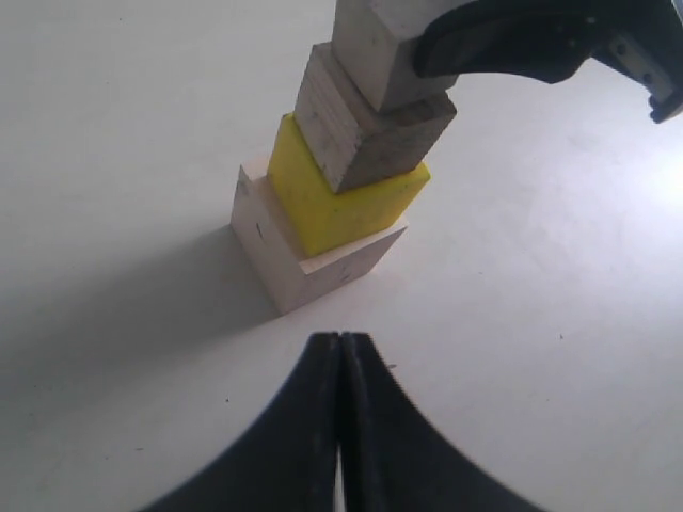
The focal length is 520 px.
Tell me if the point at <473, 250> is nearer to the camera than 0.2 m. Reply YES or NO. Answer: NO
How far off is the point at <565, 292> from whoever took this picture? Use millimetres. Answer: 435 mm
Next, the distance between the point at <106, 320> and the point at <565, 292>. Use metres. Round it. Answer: 0.35 m
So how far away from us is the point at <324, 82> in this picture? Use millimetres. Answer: 228 mm
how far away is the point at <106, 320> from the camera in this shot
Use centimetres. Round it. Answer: 34 cm
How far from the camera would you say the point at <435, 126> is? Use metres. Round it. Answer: 0.24 m
